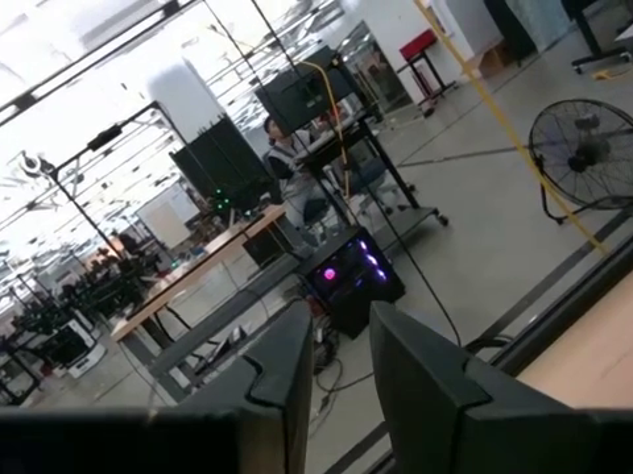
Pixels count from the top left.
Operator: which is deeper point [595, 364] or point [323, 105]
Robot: Point [323, 105].
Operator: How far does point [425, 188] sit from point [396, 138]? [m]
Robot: 1.61 metres.
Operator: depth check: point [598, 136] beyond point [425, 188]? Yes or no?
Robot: No.
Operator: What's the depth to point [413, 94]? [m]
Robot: 5.44 metres.
